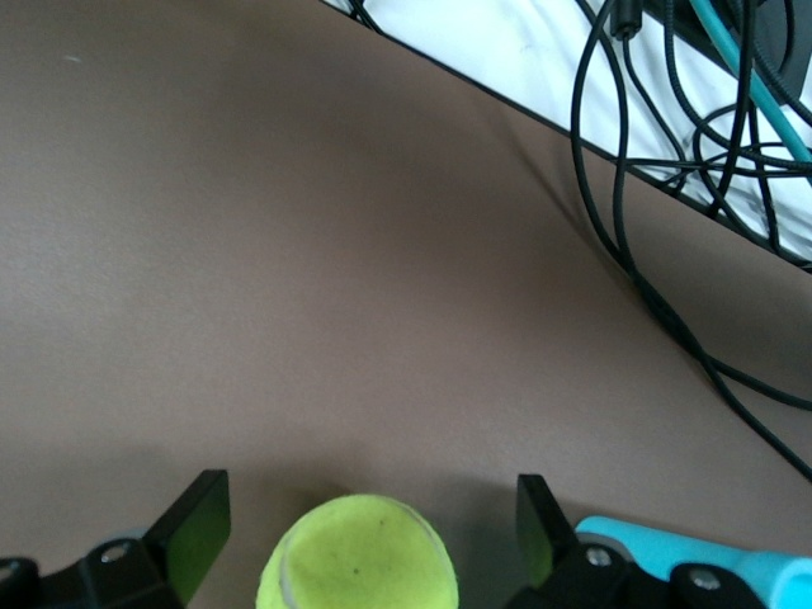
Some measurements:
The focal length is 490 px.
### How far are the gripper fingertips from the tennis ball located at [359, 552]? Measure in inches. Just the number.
1.1

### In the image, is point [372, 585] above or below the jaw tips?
below

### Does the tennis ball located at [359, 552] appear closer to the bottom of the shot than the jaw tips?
yes

